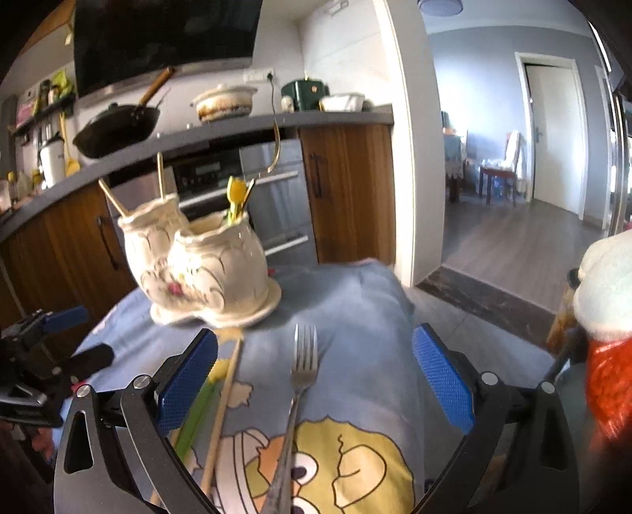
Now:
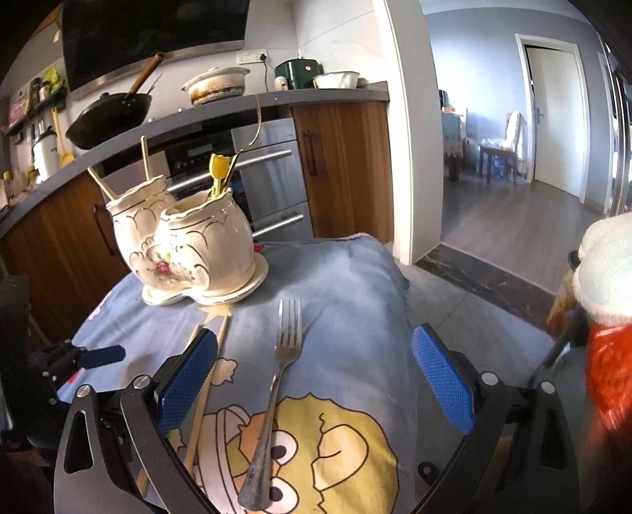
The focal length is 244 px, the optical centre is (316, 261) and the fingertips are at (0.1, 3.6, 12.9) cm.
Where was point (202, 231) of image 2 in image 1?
[219, 256]
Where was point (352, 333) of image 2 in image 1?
[365, 358]
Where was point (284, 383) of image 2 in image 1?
[302, 407]
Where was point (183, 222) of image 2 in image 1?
[200, 245]
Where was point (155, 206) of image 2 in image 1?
[168, 227]
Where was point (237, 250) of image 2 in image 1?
[252, 275]
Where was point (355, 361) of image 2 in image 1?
[370, 384]
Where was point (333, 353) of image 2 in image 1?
[348, 377]
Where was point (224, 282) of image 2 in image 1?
[238, 306]
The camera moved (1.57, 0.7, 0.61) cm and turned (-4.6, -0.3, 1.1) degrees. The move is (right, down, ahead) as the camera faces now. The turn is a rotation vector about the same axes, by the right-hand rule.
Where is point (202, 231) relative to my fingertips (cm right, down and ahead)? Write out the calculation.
Same point in image 1: (219, 256)
Lens distortion: too large to triangulate
Estimated depth ~ 20.2 cm
Right of the camera ~ -10.2 cm
Down from the camera ~ -2.7 cm
From the fingertips = (right, down, depth) - fingertips = (-10.2, -2.7, 20.2) - (0.1, 3.6, 12.9) = (-10.3, -6.3, 7.3) cm
Would closing now pinch that exact spot? no
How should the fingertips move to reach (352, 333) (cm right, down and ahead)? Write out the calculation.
Same point in image 1: (365, 358)
Lens distortion: too large to triangulate
Estimated depth ~ 19.9 cm
Right of the camera ~ 3.1 cm
Down from the camera ~ 6.1 cm
From the fingertips = (right, down, depth) - fingertips = (3.1, 6.1, 19.9) - (0.1, 3.6, 12.9) = (3.0, 2.5, 7.0) cm
Would closing now pinch that exact spot? no
